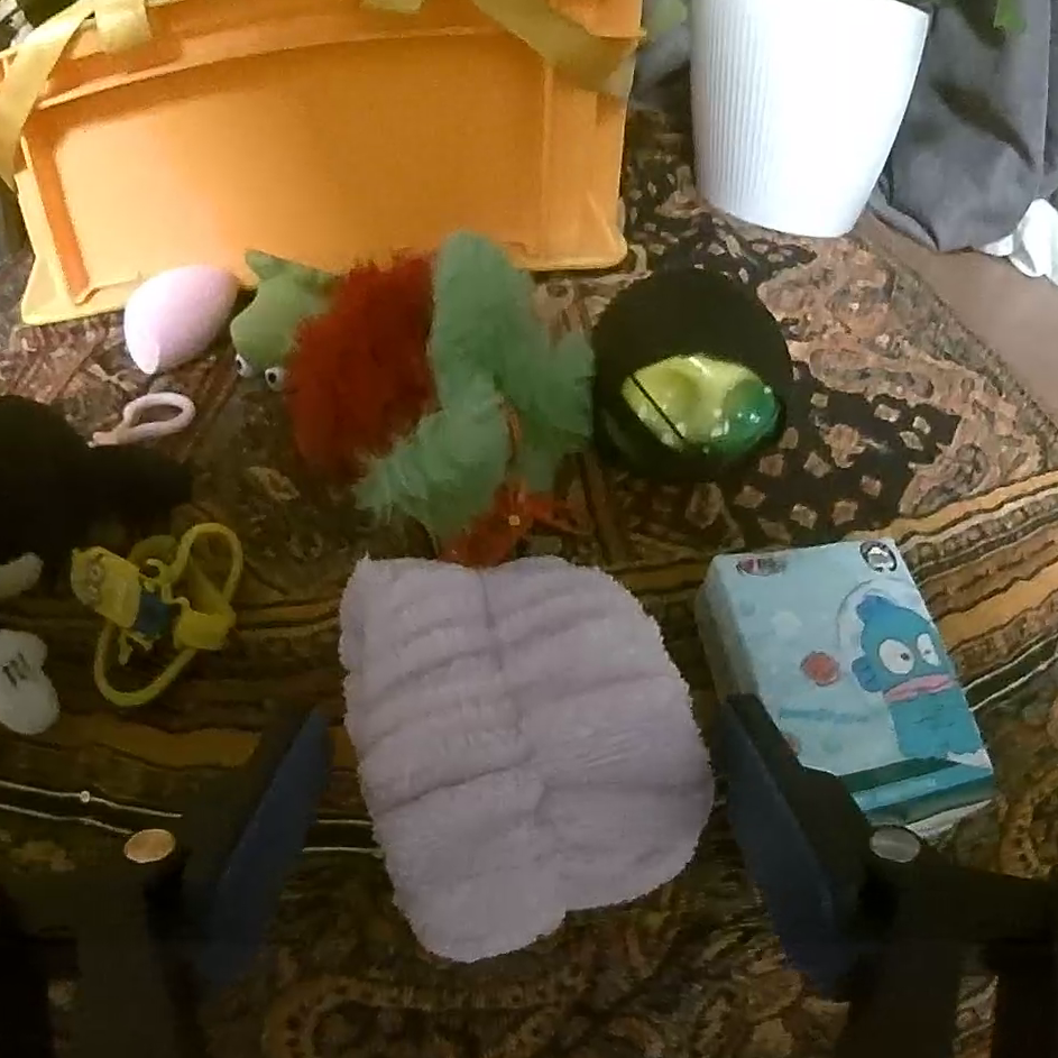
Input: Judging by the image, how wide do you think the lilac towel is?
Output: Just about 5.4cm.
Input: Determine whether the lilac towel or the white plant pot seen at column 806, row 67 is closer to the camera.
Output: The lilac towel.
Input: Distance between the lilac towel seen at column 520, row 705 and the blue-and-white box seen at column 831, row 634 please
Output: That's roughly 7.4cm.
